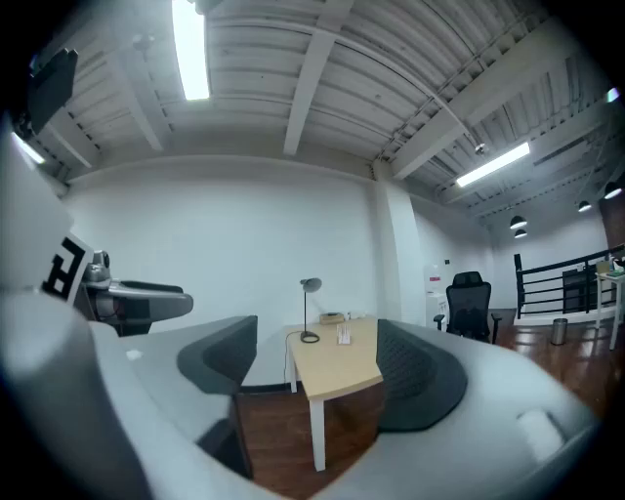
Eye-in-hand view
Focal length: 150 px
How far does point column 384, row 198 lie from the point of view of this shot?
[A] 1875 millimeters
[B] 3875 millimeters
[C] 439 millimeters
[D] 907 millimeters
[A] 1875 millimeters
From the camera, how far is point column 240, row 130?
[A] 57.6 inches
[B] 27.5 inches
[A] 57.6 inches
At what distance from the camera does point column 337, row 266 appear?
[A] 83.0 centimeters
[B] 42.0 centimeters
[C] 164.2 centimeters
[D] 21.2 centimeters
[C] 164.2 centimeters
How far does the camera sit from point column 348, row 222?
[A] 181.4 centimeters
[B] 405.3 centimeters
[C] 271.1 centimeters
[A] 181.4 centimeters
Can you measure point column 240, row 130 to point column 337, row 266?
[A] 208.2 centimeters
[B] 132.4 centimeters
[A] 208.2 centimeters
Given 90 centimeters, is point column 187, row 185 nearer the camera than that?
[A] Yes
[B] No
[B] No
